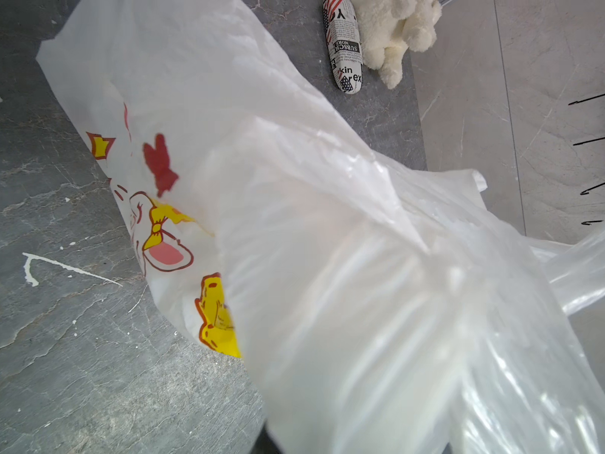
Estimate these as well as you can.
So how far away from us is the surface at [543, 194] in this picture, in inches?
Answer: It's about 22.6 in away.
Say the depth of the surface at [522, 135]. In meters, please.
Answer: That's 0.575 m.
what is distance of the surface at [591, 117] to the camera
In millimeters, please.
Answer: I'd say 493 mm.
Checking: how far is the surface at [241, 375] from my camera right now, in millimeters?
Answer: Roughly 307 mm.
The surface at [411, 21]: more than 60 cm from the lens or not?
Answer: No.
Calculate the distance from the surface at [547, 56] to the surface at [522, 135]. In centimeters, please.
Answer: About 14.9 cm.
